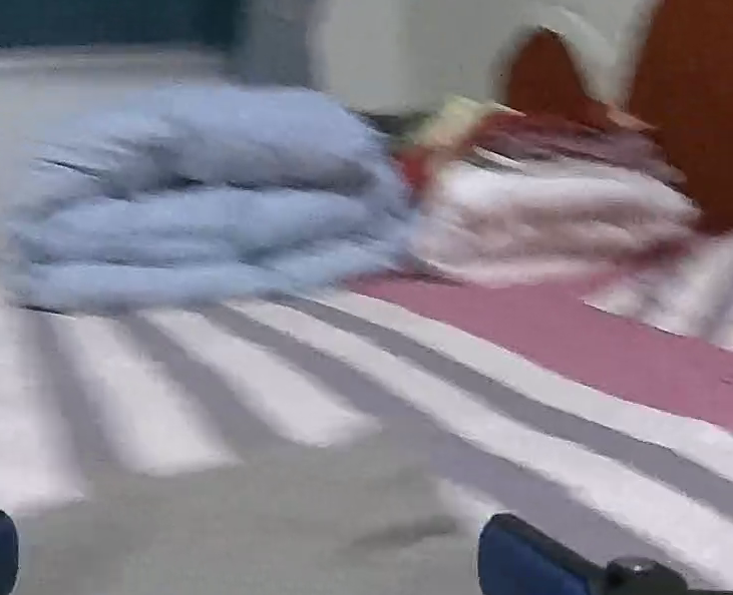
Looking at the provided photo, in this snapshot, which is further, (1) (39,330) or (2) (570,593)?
(1) (39,330)

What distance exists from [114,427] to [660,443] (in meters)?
0.36

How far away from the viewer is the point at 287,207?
1.01 m

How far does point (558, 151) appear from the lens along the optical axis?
3.790 feet

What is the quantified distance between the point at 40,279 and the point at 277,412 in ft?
1.65

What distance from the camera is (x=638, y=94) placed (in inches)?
53.98

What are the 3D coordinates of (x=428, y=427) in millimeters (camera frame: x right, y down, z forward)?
(42, 85, 491)

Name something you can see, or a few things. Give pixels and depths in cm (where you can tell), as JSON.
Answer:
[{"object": "folded duvet", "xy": [211, 204], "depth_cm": 96.8}, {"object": "pants", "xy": [229, 564]}]

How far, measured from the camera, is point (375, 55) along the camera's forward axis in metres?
2.12

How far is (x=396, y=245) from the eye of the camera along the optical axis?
1.10 meters

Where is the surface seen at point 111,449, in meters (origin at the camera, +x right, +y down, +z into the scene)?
(-0.158, 0.094, 0.444)

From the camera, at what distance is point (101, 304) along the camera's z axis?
87.5cm

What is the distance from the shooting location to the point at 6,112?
1.61 metres

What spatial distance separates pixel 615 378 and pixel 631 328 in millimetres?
212

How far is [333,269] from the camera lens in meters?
1.05

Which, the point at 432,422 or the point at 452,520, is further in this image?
the point at 432,422

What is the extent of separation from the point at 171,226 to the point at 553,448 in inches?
24.86

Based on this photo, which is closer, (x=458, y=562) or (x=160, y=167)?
(x=458, y=562)
